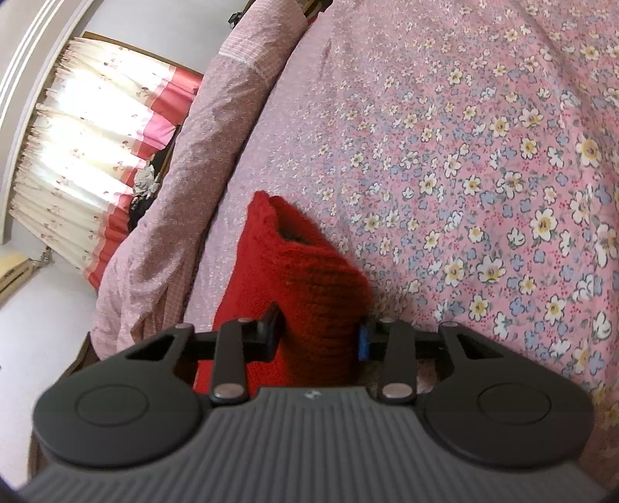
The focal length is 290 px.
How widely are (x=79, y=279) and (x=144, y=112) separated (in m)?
1.739

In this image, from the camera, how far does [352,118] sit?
224mm

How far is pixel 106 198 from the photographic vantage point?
7.256 feet

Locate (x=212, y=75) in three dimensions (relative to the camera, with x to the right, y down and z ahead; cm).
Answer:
(-28.3, -45.9, 67.8)

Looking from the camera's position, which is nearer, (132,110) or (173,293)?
(173,293)

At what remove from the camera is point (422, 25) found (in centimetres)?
17.5

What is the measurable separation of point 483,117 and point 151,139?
2.763 metres

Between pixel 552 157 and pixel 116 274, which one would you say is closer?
pixel 552 157

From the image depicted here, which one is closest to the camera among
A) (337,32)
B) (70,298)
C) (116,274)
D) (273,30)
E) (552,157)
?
(552,157)

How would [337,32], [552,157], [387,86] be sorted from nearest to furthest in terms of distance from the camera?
[552,157] → [387,86] → [337,32]

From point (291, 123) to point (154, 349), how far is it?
0.373 metres

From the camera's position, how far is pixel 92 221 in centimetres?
209.5

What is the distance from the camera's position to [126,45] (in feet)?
5.901

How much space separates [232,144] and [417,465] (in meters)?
0.676

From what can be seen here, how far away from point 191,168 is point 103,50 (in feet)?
8.486

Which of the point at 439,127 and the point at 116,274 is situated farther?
the point at 116,274

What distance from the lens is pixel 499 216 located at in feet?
0.322

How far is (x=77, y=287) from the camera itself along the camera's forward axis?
2.034m

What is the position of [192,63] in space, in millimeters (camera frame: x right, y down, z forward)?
(-1139, -1643, 2150)

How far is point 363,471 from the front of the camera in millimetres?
35

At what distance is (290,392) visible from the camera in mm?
56

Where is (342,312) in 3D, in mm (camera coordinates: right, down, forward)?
(12, 29, 113)

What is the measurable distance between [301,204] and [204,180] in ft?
1.451
